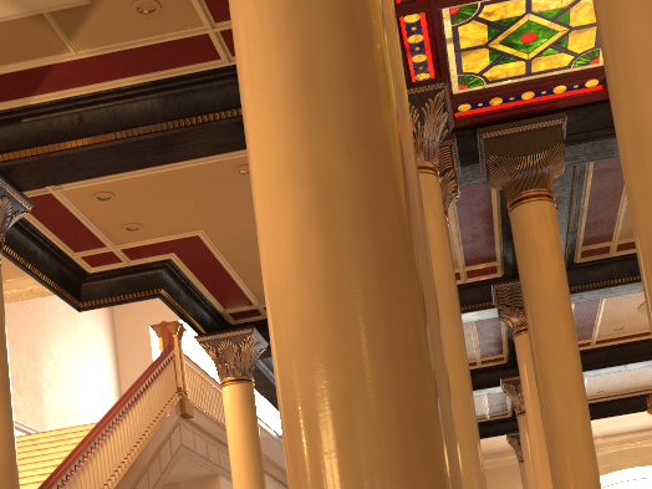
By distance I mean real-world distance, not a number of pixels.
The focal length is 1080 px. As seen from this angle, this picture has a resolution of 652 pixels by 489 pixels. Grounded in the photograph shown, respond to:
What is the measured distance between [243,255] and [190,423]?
6.96 metres

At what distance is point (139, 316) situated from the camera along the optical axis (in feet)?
86.9

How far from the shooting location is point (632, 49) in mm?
2430

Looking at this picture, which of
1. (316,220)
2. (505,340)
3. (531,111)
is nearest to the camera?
(316,220)

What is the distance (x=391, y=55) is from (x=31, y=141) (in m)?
5.07

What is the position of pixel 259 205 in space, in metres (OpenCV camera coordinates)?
(-0.15, -0.08, 2.48)

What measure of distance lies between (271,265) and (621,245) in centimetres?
1006

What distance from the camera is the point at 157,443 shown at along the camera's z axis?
1510cm

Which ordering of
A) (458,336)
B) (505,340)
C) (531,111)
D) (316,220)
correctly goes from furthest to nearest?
(505,340) → (531,111) → (458,336) → (316,220)

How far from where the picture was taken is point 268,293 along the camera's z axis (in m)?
2.42

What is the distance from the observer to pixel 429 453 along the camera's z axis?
2.21m

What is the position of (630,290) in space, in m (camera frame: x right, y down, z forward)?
(3.48, 0.49, 12.39)

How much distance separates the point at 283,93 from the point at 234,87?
18.0 ft

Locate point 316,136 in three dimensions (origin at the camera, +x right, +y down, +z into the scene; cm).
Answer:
(-2, -22, 243)

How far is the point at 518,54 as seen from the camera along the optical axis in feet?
26.5

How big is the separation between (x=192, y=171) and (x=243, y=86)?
6630 mm

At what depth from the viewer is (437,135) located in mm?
7796

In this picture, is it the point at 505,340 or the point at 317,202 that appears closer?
the point at 317,202

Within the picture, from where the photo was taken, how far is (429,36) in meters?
7.72

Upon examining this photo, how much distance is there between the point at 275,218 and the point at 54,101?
19.3 ft

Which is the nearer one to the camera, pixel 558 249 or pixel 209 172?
pixel 558 249

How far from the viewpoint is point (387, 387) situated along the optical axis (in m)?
2.22
